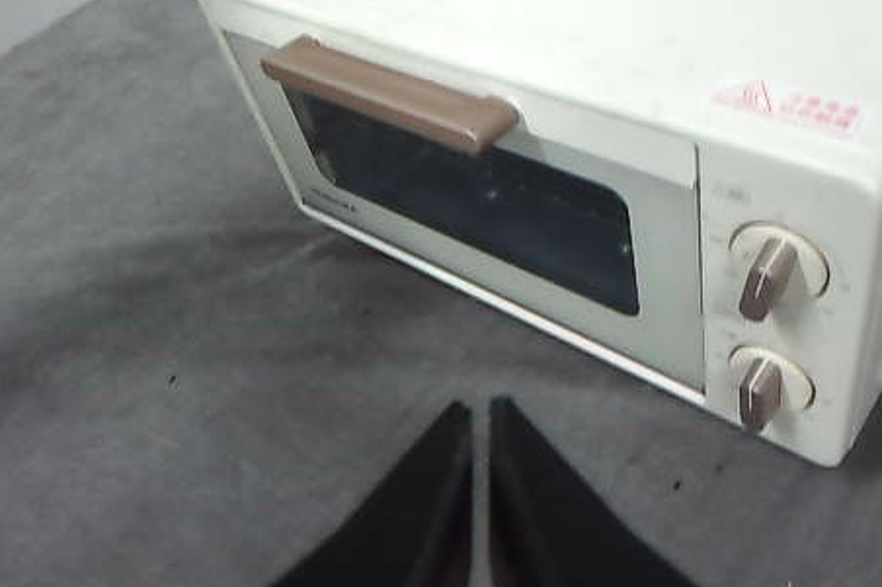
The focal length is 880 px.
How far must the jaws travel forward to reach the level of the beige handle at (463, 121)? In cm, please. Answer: The approach depth from the fingertips to the beige handle at (463, 121) is about 24.5 centimetres.
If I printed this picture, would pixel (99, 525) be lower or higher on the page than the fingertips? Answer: Pixel (99, 525) is lower in the picture.
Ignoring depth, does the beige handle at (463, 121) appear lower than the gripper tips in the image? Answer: No.
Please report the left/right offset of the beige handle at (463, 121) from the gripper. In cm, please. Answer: Compared with the fingertips, the beige handle at (463, 121) sits off to the side by 0.6 centimetres to the left.
